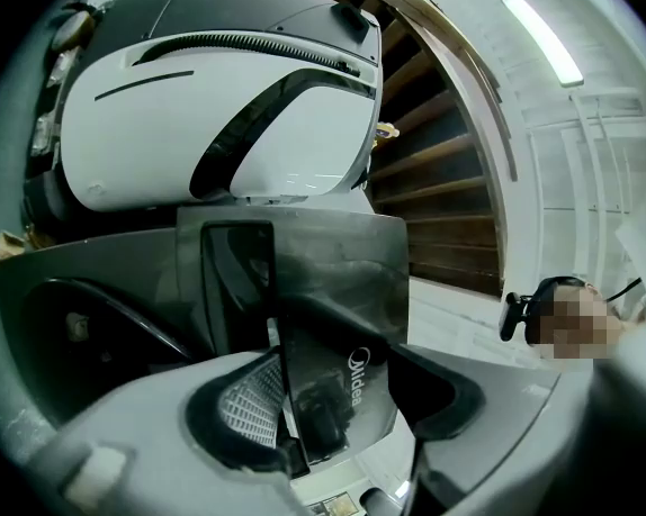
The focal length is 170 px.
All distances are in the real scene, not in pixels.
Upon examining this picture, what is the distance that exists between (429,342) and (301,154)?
96.38 inches

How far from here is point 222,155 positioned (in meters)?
0.311

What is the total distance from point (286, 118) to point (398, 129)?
120.3cm

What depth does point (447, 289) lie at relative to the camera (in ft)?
4.681

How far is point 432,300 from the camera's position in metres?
1.586

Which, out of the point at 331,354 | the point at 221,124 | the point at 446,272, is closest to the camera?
the point at 331,354

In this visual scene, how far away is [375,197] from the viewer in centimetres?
174.2

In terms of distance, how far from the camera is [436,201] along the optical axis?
4.026 ft

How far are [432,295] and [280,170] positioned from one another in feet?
6.082

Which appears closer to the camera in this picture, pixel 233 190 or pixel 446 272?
pixel 233 190

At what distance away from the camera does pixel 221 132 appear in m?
0.273

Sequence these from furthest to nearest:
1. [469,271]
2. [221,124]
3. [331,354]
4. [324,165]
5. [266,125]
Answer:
[469,271], [324,165], [266,125], [221,124], [331,354]

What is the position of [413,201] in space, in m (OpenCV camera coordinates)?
(0.851, -0.542, 1.446)

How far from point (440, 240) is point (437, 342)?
1.328m

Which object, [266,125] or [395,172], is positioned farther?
[395,172]

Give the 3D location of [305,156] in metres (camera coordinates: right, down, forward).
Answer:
(-0.045, -0.249, 0.384)

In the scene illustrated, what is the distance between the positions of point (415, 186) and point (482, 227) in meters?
0.628

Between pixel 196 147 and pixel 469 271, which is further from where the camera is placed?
pixel 469 271

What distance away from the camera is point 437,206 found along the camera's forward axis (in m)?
1.218

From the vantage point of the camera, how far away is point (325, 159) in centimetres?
40.3

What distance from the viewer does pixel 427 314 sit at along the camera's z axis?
1.896 metres

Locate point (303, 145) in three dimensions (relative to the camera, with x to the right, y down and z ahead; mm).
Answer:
(-49, -265, 360)

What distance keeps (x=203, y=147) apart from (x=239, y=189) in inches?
6.05
